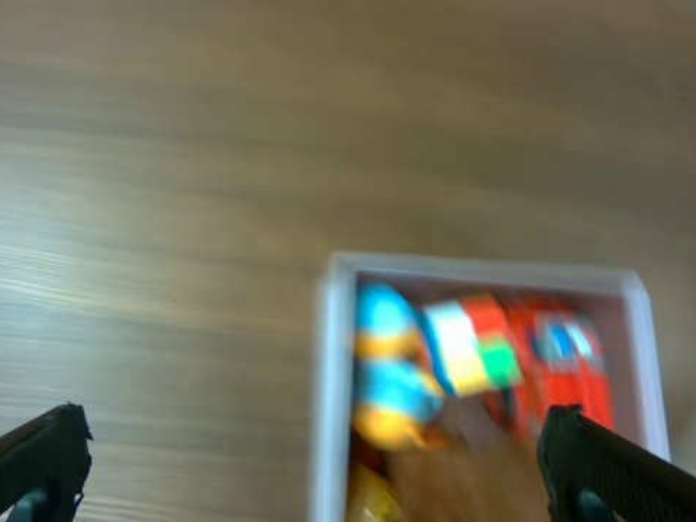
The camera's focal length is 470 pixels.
camera depth of point [105, 255]: 13 inches
how much farther point [319, 264] is than point [556, 277]: 2 inches
point [179, 92] camera range: 15 inches
lens-to-point [422, 235] distance: 15 inches
